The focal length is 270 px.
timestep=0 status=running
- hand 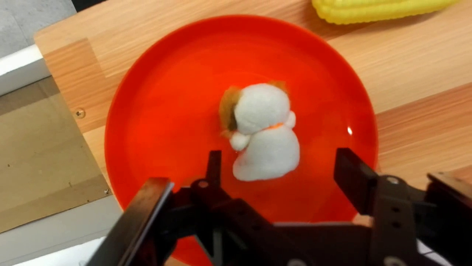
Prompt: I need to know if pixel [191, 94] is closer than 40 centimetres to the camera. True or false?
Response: true

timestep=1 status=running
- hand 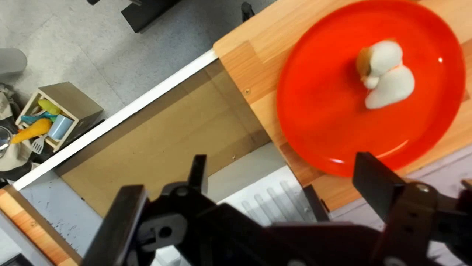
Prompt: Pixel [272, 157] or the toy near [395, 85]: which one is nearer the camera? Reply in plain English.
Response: Pretty sure it's the toy near [395, 85].

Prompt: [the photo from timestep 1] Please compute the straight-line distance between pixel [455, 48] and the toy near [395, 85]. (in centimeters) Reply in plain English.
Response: About 7.2 centimetres.

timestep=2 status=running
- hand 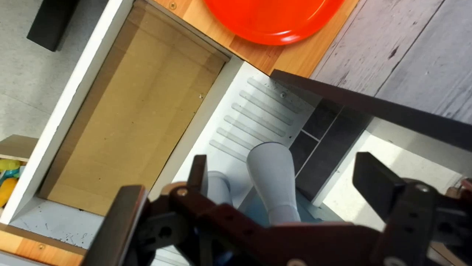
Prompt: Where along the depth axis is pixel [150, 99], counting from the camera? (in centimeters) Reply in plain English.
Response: Its depth is about 39.9 centimetres.

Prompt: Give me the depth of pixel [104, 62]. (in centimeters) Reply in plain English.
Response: Somewhere near 36.4 centimetres.

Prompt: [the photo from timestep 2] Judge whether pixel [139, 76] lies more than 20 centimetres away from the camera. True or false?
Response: true

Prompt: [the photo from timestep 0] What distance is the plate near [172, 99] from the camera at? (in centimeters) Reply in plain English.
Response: The depth is 19.5 centimetres.

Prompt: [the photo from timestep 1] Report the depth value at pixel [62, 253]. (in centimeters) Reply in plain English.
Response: Maybe 37.1 centimetres.

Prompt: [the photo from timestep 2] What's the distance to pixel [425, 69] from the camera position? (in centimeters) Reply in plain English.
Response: Depth: 20.4 centimetres.

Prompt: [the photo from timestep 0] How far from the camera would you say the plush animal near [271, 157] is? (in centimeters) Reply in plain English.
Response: Its depth is about 17.2 centimetres.

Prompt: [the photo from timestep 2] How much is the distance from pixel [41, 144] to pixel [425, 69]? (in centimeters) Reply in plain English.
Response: It's about 39.0 centimetres.

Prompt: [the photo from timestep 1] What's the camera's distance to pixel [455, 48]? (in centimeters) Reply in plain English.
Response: Roughly 25.5 centimetres.

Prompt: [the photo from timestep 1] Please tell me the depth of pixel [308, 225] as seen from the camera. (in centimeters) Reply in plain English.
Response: About 9.7 centimetres from the camera.

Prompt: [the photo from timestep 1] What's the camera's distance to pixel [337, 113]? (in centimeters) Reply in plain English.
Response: It's about 29.8 centimetres away.

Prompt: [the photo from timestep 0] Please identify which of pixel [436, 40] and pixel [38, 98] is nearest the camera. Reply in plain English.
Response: Pixel [436, 40] is closer to the camera.

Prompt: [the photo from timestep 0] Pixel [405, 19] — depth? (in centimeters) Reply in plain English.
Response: Depth: 17.6 centimetres.

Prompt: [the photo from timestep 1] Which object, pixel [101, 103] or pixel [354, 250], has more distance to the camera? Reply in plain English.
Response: Pixel [101, 103] is the farther one.

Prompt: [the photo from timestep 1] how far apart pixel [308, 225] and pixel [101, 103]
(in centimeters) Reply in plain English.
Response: Best guess: 93.0 centimetres.

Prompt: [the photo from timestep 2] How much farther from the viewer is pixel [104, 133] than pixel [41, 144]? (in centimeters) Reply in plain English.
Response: Looks like 8.1 centimetres.

